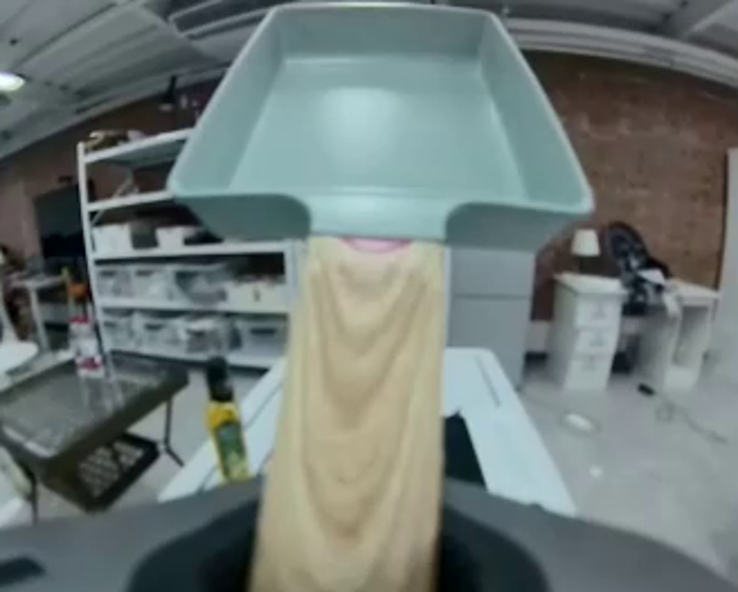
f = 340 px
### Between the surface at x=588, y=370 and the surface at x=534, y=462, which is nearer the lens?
I'd say the surface at x=534, y=462.

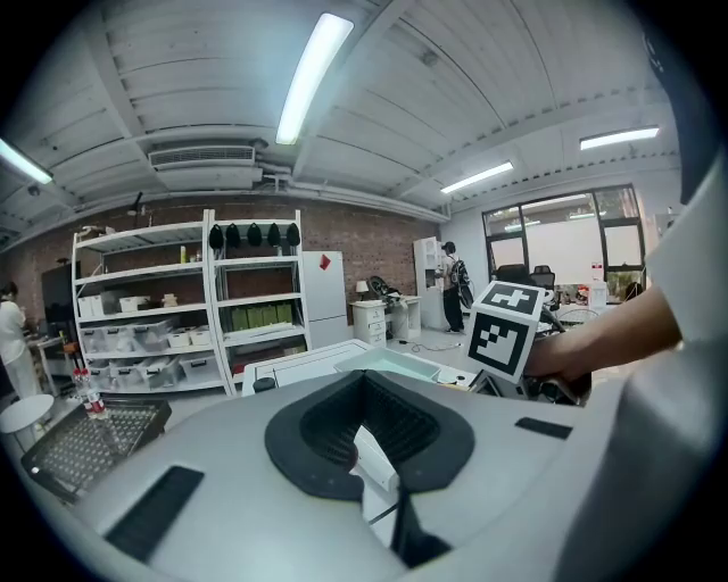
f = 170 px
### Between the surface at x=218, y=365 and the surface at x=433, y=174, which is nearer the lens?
I'd say the surface at x=218, y=365.

